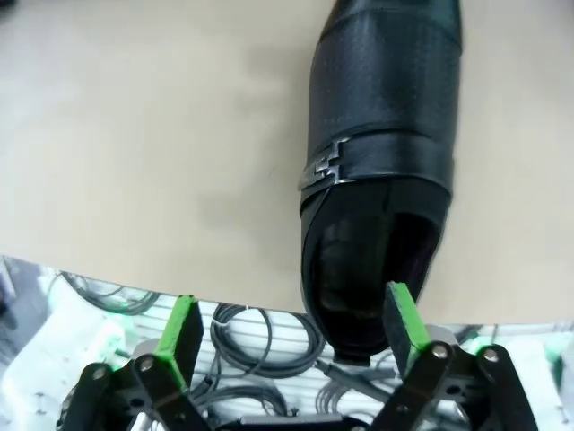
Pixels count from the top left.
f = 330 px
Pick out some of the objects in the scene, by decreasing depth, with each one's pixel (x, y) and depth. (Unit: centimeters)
- coiled black cable: [268, 396], 54.6 cm
- coiled black cable: [102, 302], 51.3 cm
- coiled black cable: [225, 347], 50.0 cm
- black leather shoe: [376, 181], 14.5 cm

